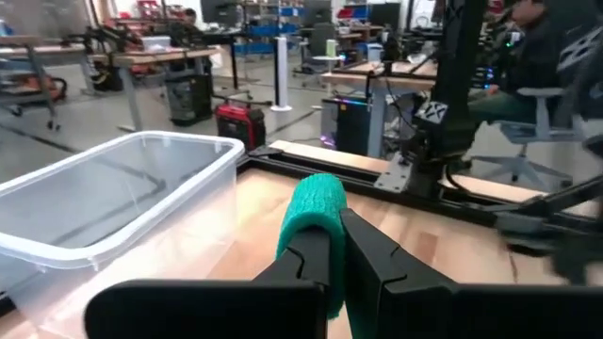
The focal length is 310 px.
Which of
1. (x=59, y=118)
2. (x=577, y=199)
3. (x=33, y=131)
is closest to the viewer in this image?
(x=577, y=199)

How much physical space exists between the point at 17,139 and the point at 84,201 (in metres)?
3.903

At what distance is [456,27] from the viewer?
0.420 meters

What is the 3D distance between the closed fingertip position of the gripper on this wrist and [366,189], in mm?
469

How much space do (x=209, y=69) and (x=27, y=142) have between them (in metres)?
2.042

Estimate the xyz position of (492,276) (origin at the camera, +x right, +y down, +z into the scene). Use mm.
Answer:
(241, 133, 385)

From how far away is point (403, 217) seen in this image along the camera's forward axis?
506 mm

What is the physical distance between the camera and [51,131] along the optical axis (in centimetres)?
337.2

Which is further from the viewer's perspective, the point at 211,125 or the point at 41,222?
the point at 211,125

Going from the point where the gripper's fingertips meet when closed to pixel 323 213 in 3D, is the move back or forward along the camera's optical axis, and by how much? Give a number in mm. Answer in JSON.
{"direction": "back", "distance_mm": 20}

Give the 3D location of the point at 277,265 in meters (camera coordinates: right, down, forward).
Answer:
(-0.006, 0.020, 0.066)

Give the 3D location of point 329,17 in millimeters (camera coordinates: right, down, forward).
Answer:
(382, -2291, 4506)

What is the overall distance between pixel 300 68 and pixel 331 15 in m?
1.022

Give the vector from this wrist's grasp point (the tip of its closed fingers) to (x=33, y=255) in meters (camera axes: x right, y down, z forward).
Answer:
(-0.197, 0.039, 0.100)

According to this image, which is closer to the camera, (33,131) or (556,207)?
(556,207)

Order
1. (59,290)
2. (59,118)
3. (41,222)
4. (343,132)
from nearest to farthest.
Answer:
(59,290)
(41,222)
(343,132)
(59,118)

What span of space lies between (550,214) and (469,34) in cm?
27.9

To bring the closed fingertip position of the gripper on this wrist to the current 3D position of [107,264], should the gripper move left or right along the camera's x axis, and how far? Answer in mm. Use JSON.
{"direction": "left", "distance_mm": 160}

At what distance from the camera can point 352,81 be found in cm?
195.3

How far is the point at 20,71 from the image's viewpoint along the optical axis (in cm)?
340.2

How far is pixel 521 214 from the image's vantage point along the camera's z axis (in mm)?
451

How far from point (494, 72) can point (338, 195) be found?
208.9 cm

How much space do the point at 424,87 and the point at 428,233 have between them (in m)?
1.480

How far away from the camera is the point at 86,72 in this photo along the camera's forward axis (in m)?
4.179

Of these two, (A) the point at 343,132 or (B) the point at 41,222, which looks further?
(A) the point at 343,132

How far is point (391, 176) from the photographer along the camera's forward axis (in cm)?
58.5

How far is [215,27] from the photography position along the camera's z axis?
3915mm
